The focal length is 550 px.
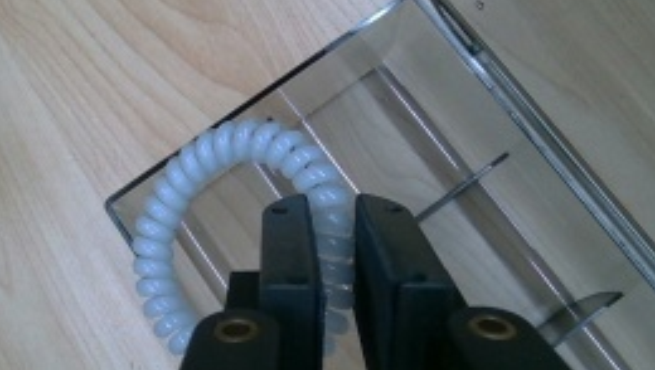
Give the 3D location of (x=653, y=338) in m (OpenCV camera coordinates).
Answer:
(0.119, 0.057, 0.208)

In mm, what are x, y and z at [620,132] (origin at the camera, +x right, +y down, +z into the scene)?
(114, -20, 223)

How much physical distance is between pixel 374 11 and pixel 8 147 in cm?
16.1

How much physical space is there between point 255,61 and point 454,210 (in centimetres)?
10.0

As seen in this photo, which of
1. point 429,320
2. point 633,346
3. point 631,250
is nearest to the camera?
point 429,320

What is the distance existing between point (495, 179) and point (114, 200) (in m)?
0.141

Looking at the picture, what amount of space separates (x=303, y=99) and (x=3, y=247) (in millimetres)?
133

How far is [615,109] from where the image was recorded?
0.737ft

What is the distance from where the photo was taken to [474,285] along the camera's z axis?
21.0 centimetres

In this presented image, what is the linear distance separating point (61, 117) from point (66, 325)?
0.279 feet

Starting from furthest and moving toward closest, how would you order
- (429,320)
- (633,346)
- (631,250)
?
(633,346), (631,250), (429,320)

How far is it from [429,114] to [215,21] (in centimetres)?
9.6

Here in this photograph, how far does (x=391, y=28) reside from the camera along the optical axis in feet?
0.659

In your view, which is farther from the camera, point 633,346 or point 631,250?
point 633,346

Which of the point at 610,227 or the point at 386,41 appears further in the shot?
the point at 386,41

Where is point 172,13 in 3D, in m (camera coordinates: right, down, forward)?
(-0.066, -0.072, 0.229)

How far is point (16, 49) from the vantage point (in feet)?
0.737

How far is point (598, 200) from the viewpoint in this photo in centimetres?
16.9

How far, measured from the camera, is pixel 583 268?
21.2cm

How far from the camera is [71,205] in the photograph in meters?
0.213

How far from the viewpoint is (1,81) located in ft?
0.728

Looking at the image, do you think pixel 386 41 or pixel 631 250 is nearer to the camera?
pixel 631 250

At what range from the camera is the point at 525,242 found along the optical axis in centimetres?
21.3
